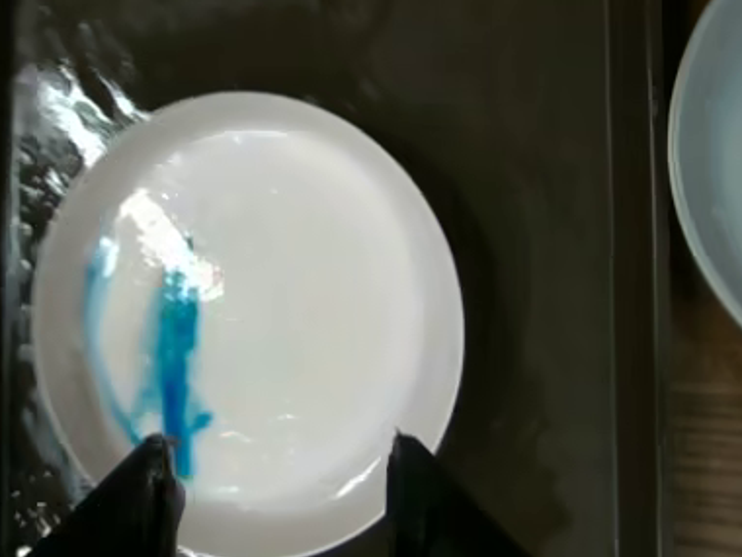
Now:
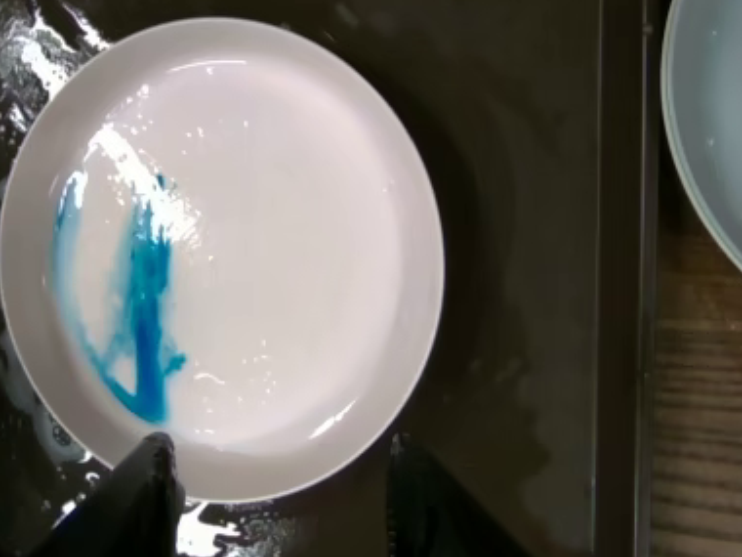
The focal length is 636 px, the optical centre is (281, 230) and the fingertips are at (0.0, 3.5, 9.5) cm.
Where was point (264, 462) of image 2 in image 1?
[288, 520]
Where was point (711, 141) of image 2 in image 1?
[719, 211]
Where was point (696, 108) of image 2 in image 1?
[703, 179]
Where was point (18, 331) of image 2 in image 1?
[49, 384]
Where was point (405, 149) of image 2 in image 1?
[423, 215]
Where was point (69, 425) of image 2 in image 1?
[94, 477]
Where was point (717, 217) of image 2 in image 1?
[726, 282]
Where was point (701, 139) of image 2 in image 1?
[709, 207]
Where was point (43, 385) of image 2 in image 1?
[71, 439]
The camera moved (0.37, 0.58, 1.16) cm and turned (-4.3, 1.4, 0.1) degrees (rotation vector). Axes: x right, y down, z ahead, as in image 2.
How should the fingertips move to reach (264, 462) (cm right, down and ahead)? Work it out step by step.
In image 1: (288, 520)
Lens distortion: small
With the camera's turn undone = (288, 520) rotated by (4.3, -1.4, -0.1) degrees = (273, 464)
Disparity in x = 273 - 264 = 9 px, too small to triangulate
Depth ≈ 25.6 cm
Right of the camera = (x - centre x) * depth / focal length = (264 - 281) * 25.6 / 636 = -0.7 cm
Down from the camera = (y - centre y) * depth / focal length = (462 - 230) * 25.6 / 636 = 9.3 cm
Offset = (right, down, depth) - fingertips = (-0.7, 9.3, 25.6) - (0.0, 3.5, 9.5) = (-0.7, 5.8, 16.1) cm
Between the fingers? no
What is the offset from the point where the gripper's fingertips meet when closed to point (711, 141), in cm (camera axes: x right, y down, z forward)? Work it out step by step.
In image 1: (719, 211)
Lens distortion: small
With the camera's turn undone = (719, 211) rotated by (4.3, -1.4, -0.1) degrees = (699, 163)
Disparity in y = 163 - 141 = 22 px
Pixels from centre = 163 - 230 = -67 px
Depth = (focal length * move down - pixels from centre * move ahead) / disparity = (636 * 0.58 - (-67) * 1.16) / 22 = (368.88 - (-77.72)) / 22 = 446.6 / 22 = 20.3 cm
Right of the camera ≈ 13.9 cm
Down from the camera ≈ -2.9 cm
Offset = (right, down, depth) - fingertips = (13.9, -2.9, 20.3) - (0.0, 3.5, 9.5) = (13.9, -6.4, 10.8) cm
Between the fingers? no
